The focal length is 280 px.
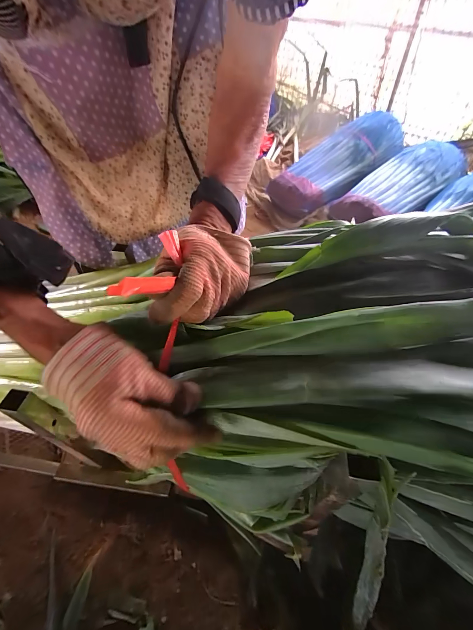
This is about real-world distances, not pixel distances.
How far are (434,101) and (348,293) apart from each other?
5.838 feet

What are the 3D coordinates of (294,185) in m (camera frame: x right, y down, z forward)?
(0.249, -0.558, 1.200)

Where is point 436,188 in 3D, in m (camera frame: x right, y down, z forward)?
(0.801, -0.508, 1.120)

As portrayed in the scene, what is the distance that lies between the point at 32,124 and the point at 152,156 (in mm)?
148

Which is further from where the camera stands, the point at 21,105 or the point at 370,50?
the point at 370,50

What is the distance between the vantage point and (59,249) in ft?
0.720

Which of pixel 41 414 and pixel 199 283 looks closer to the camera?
pixel 199 283

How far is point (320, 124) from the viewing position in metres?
1.733

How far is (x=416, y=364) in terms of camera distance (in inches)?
7.63

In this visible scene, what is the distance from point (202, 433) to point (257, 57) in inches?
13.93

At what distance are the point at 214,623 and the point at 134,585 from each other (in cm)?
15.5

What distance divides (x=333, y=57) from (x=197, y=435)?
6.896ft

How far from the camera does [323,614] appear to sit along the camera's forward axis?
1.525 ft

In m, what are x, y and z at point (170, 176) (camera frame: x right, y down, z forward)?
(-0.106, -0.223, 0.450)

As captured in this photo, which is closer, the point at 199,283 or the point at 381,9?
the point at 199,283

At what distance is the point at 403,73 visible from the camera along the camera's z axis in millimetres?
1394

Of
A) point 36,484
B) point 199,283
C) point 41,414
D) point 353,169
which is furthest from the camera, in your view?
point 353,169

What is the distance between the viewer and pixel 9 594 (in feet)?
1.584

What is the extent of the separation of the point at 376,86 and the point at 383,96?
0.063m

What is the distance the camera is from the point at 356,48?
4.820 feet

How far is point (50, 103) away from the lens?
0.347 metres

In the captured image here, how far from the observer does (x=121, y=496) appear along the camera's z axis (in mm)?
588

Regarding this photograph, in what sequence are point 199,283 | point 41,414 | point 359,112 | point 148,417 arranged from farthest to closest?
point 359,112 > point 41,414 > point 199,283 > point 148,417
